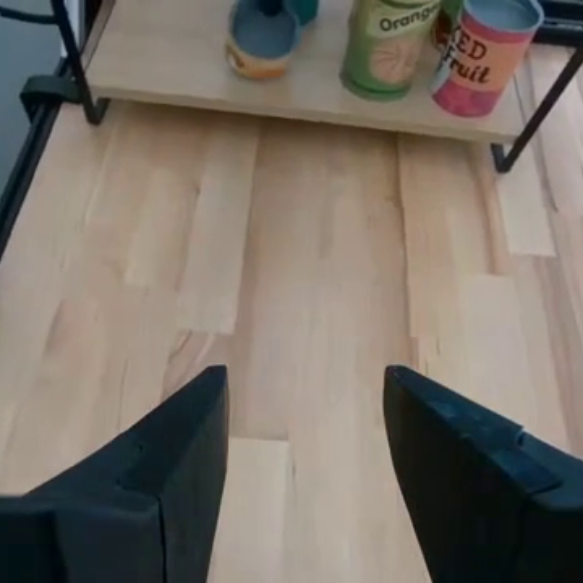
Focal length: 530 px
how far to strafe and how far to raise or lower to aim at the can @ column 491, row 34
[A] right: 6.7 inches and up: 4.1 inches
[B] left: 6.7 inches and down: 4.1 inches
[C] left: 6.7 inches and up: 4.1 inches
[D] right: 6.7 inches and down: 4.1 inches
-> A
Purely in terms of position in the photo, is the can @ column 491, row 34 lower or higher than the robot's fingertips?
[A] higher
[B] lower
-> A
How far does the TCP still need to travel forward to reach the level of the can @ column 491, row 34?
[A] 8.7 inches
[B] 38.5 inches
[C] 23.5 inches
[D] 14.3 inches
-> D
